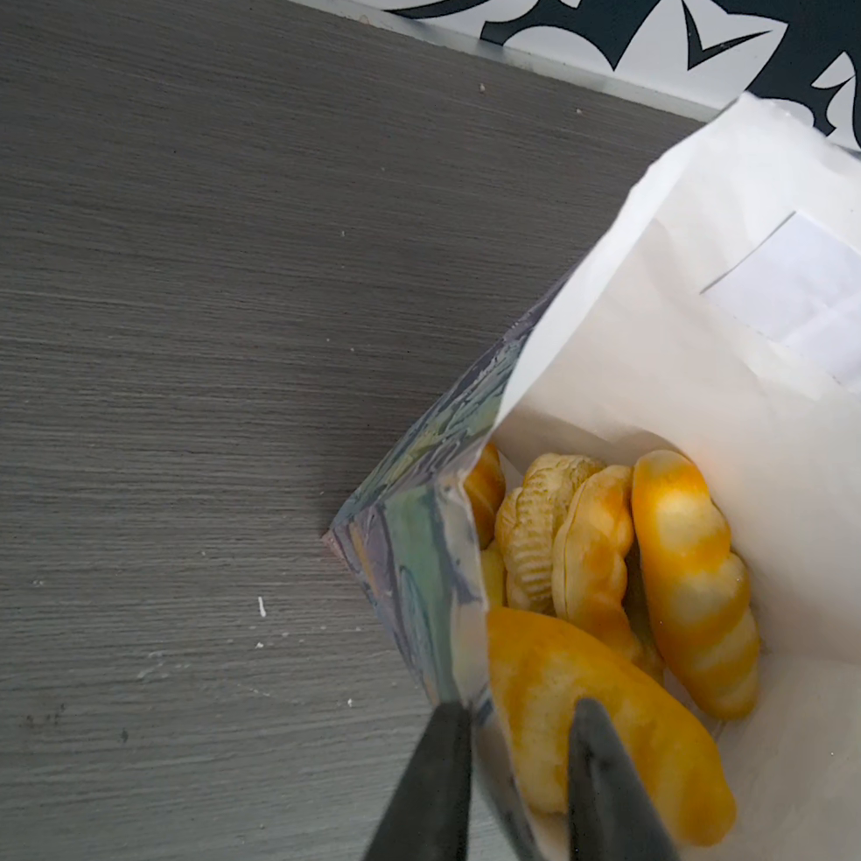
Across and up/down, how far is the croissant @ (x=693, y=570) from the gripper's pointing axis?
79 millimeters to the right; 74 millimeters down

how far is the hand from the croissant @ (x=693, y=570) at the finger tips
164 millimeters

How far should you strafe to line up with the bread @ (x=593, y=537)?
39 millimeters to the right

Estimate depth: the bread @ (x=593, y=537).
238 millimeters

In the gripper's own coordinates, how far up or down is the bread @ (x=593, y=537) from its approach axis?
63 millimeters down

